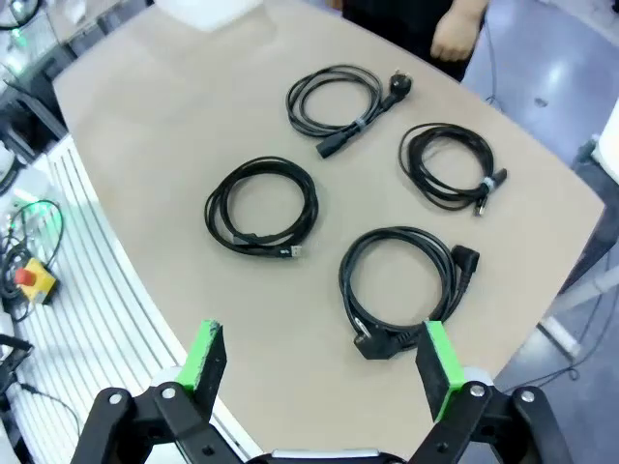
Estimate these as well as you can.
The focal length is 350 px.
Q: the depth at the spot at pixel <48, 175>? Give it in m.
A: 0.78 m.
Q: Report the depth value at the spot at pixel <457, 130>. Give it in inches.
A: 19 in.
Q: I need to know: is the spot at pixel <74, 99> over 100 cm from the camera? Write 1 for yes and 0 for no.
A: 0
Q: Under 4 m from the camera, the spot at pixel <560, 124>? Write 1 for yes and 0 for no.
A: 1
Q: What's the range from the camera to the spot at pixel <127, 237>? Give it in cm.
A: 50 cm.
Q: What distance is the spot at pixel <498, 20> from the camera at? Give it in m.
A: 1.85 m.
